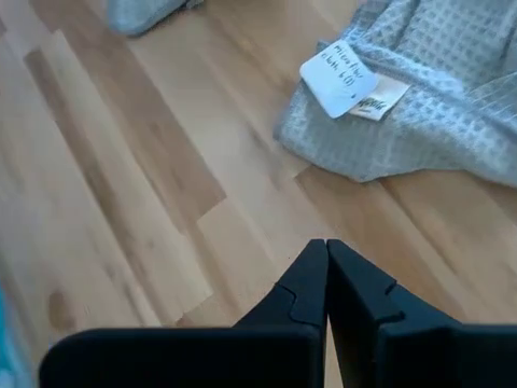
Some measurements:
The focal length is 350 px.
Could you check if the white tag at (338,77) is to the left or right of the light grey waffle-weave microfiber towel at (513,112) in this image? left
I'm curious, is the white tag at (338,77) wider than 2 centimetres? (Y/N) Y
